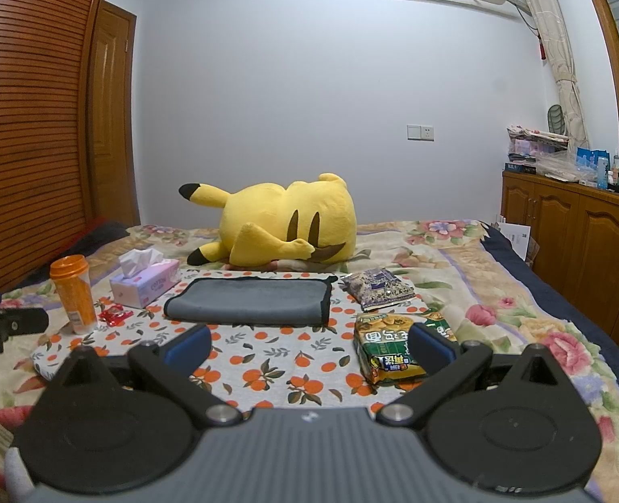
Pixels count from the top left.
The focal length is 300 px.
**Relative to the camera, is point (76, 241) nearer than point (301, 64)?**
Yes

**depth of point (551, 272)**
I'd say 1119 mm.

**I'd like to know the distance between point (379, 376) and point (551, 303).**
They're about 503 mm apart.

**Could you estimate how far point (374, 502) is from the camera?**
32 mm from the camera.

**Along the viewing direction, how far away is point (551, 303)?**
The depth is 509 mm.

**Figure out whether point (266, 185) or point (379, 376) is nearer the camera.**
Point (379, 376) sits closer.

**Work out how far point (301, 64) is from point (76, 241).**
Straight line: 1546 mm.

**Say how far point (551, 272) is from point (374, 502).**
About 1617 mm, straight-line.

